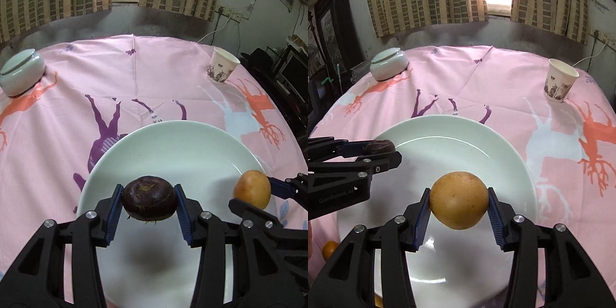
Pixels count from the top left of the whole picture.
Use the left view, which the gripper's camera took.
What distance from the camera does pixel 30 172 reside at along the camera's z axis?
15.2cm

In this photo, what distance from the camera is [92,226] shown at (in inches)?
2.73

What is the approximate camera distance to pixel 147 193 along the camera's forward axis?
10.3cm

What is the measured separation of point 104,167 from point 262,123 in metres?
0.340

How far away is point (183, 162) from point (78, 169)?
5.35 inches

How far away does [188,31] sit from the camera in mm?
715

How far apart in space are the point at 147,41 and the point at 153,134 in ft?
1.314

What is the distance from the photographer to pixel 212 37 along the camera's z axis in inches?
29.06

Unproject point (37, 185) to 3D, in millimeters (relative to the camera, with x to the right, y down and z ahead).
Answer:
(-156, 43, 147)

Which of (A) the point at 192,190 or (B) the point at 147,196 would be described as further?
(A) the point at 192,190

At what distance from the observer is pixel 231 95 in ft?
0.965

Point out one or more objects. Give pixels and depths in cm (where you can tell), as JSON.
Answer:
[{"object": "lidded pale green bowl", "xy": [22, 72]}, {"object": "pale green plate", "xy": [172, 142], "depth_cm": 18.7}, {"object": "paper cup", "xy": [222, 65], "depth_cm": 26.4}, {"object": "dark purple fruit", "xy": [149, 201], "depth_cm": 9.9}, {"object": "pink printed tablecloth", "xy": [53, 142], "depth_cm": 17.4}]

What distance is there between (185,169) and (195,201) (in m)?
0.094

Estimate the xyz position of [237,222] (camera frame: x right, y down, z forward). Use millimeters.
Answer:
(117, 94, 161)

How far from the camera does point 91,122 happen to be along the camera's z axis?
20.5 cm

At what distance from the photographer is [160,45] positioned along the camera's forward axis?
368 millimetres

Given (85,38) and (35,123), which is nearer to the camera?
(35,123)

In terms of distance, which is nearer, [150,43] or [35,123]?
[35,123]
